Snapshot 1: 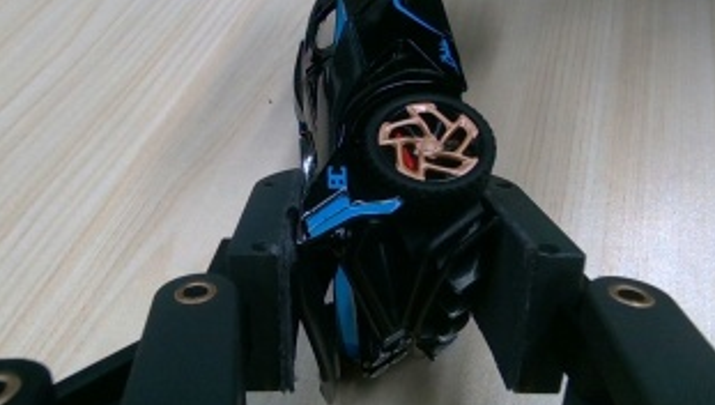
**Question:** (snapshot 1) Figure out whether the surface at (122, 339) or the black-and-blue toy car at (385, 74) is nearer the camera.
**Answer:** The black-and-blue toy car at (385, 74).

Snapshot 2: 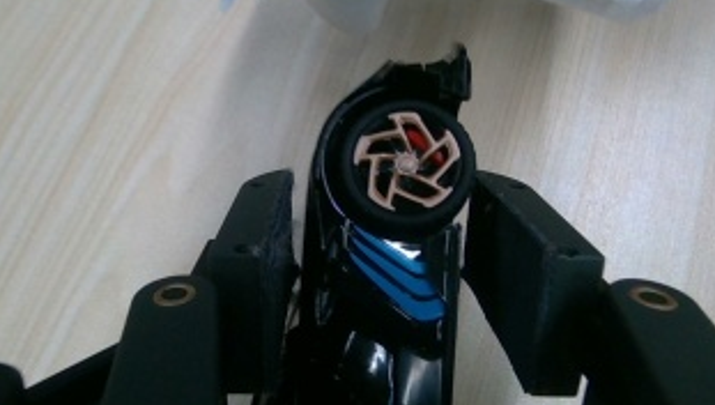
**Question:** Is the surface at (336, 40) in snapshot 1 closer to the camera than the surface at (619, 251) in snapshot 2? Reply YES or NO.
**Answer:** YES.

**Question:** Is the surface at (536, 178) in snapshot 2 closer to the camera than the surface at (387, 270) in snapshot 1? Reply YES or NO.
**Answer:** NO.

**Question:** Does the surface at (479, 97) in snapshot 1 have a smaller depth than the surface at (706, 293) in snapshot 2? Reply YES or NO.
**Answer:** NO.

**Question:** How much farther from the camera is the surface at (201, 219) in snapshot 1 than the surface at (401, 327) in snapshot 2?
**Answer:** 8.0 centimetres.

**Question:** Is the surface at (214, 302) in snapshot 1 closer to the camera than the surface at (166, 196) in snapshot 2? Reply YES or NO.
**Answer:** YES.

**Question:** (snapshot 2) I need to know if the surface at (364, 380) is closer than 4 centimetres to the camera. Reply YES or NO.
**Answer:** NO.

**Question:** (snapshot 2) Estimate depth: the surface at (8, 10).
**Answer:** 17.9 centimetres.

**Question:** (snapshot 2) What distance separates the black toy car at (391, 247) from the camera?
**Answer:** 8.0 centimetres.

